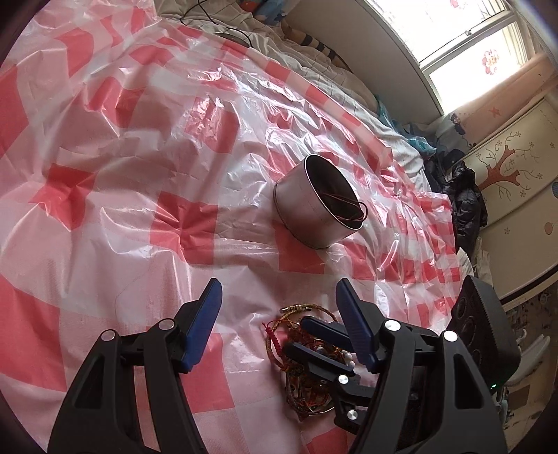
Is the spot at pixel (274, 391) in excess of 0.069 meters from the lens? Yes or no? Yes
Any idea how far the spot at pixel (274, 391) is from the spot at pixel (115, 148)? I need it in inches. About 8.6 inches
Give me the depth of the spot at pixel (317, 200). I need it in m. About 0.190 meters
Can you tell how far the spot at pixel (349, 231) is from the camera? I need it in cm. About 21.2 centimeters
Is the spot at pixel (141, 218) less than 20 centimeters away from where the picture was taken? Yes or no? Yes
